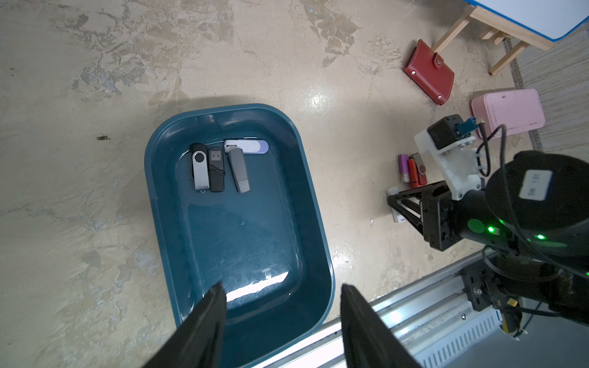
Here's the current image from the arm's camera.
**Question:** How far does the grey usb drive @ <236, 154> sit from the gripper fingertips?
**Answer:** 20.0 cm

